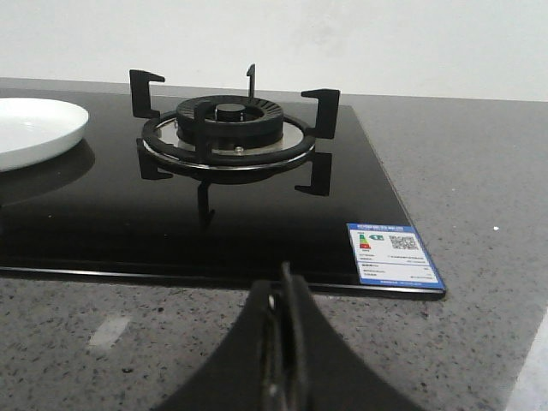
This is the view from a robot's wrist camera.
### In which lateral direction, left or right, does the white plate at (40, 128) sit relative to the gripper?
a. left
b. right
a

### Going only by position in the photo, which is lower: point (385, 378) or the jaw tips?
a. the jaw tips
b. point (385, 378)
b

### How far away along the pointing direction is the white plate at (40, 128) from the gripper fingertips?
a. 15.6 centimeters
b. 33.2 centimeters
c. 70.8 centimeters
b

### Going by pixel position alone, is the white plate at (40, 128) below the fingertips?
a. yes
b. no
b

